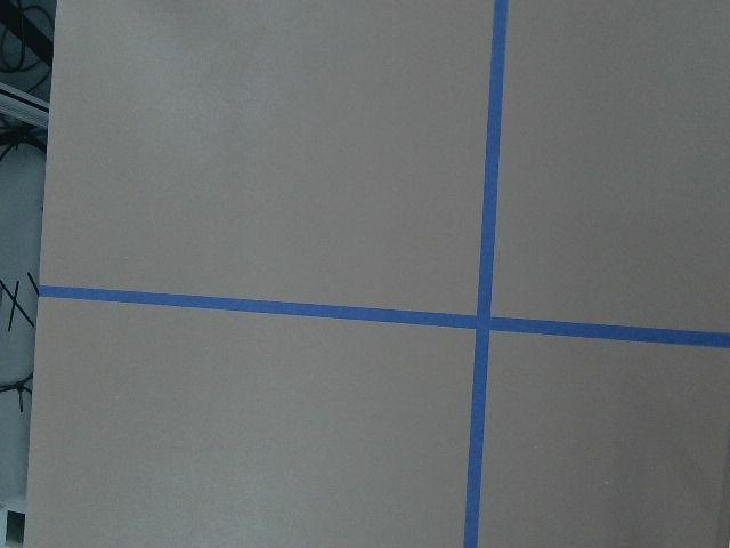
camera depth of the spot at 516,167	40 cm
measured depth of the spot at 697,59	37 cm
depth of the spot at 561,338	39 cm
